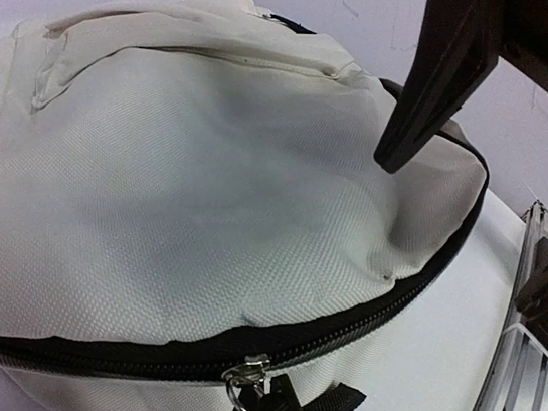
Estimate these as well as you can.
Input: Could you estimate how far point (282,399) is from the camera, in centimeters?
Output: Roughly 7.5 cm from the viewpoint.
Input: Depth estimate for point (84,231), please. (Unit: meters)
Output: The camera is 0.092 m from point (84,231).
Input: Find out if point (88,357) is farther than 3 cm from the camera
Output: Yes.
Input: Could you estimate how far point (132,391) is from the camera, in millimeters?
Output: Estimated at 114 mm.
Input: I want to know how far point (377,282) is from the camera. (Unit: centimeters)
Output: 9.5 cm.
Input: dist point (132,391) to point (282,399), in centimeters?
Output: I get 7.5 cm.
